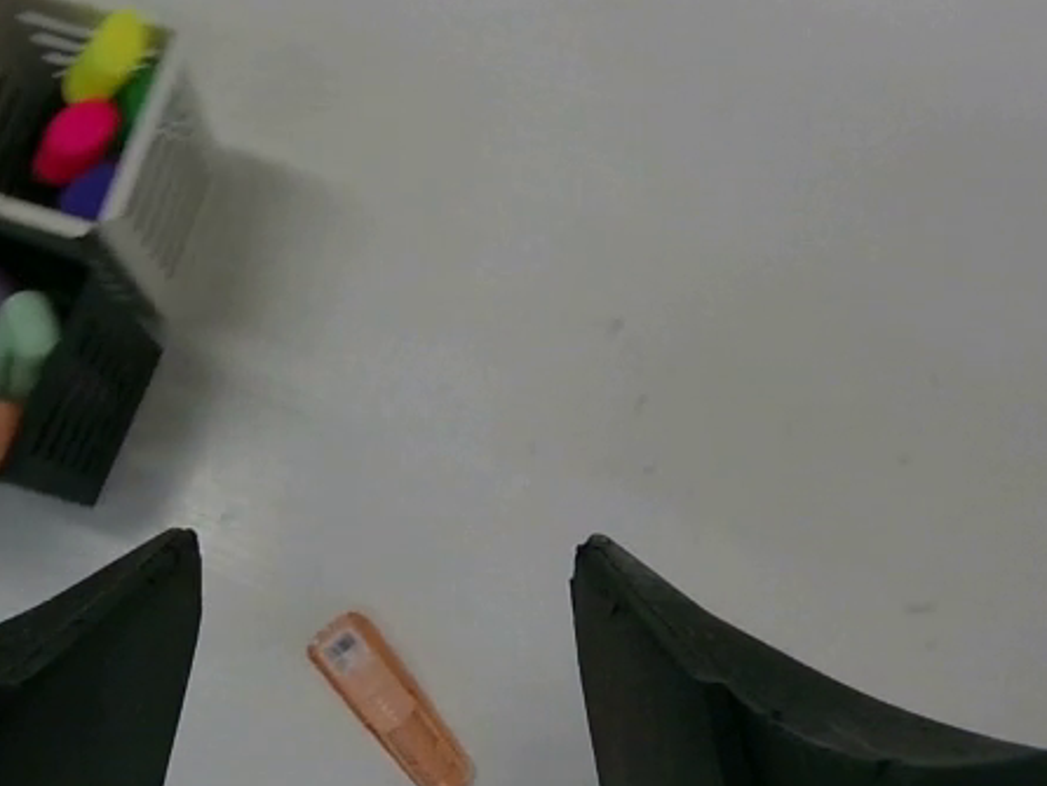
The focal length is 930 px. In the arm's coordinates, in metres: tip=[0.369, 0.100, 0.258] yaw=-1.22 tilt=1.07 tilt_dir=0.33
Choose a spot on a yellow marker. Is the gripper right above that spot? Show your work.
Yellow marker: at (113, 52)
Spot straight below the gripper: (383, 594)
Offset right in the image ≈ -0.091 m
Offset up in the image ≈ 0.172 m
Image right, in the arm's axes = (cos(yaw), sin(yaw)) = (cos(-1.22), sin(-1.22)) = (0.344, -0.939)
Image up, in the arm's axes = (-sin(yaw), cos(yaw)) = (0.939, 0.344)
Move = offset right × image right + offset up × image up = -0.091 × (0.344, -0.939) + 0.172 × (0.939, 0.344) = (0.130, 0.145) m
Goal = tip + move = (0.369, 0.100) + (0.130, 0.145) = (0.499, 0.245) m
Distance to move = √(0.130² + 0.145²) = 0.195 m
Lined up (within 0.02 m)? 0.195 ≥ 0.02, so no
